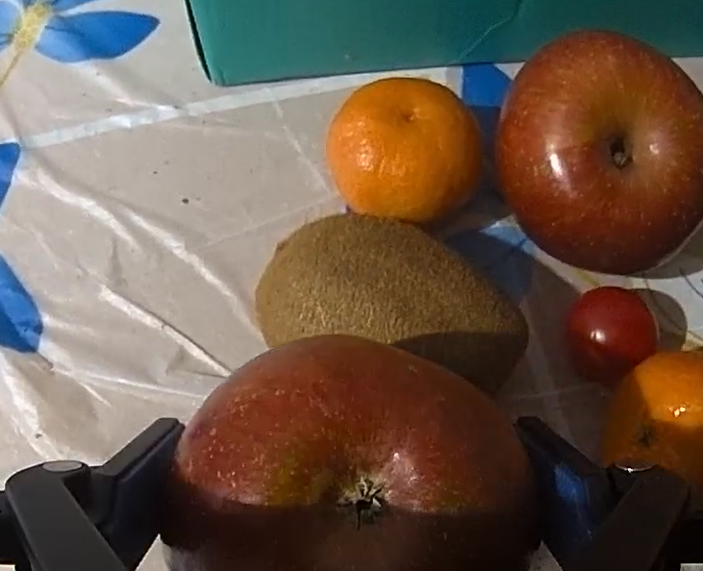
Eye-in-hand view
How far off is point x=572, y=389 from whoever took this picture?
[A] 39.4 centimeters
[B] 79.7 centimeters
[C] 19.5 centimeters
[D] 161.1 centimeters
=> [C] 19.5 centimeters
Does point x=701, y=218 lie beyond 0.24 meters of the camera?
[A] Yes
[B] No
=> [B] No
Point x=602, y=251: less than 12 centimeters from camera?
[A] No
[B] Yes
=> [A] No
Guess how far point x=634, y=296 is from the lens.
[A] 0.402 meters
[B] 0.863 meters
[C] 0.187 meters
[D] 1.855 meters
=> [C] 0.187 meters
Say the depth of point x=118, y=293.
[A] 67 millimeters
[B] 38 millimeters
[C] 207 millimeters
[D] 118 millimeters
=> [C] 207 millimeters
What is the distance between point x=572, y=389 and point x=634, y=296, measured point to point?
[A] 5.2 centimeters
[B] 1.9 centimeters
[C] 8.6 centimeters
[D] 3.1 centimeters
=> [D] 3.1 centimeters
